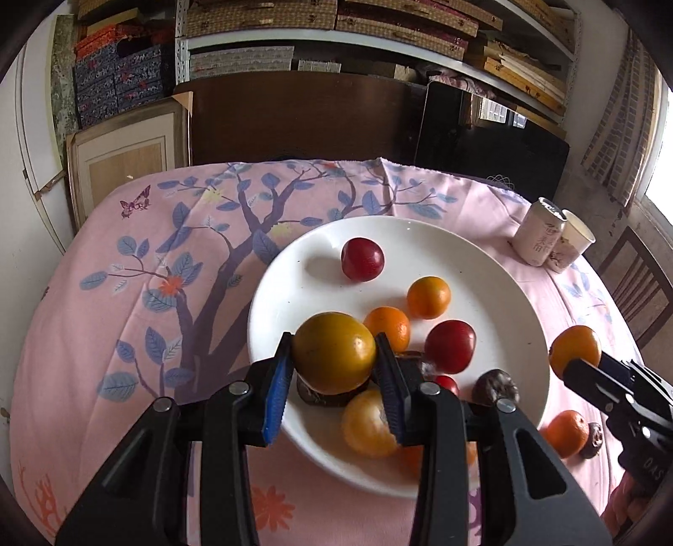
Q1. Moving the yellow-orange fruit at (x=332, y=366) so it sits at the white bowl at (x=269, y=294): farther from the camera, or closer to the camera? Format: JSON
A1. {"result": "farther"}

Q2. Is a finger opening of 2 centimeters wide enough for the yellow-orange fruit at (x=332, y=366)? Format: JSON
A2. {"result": false}

